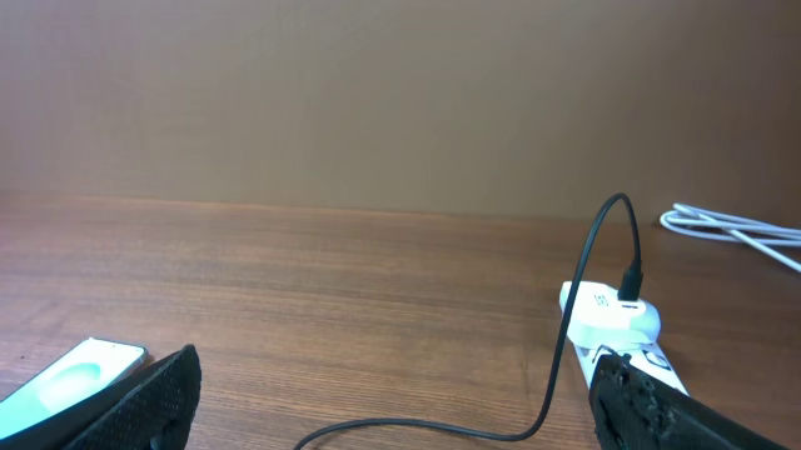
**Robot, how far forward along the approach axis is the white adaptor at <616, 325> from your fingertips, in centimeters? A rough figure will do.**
Roughly 18 centimeters ahead of the tips.

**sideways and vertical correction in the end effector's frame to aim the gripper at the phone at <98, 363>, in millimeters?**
To line the gripper up with the phone at <98, 363> in its own frame, it should move 252 millimeters left and 176 millimeters down.

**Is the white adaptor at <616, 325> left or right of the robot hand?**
Pretty sure it's right.

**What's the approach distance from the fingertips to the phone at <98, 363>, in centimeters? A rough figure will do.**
19 centimeters ahead.

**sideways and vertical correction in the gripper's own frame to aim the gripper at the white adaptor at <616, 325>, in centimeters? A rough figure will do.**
It's 17 centimeters right and 13 centimeters down in the gripper's frame.

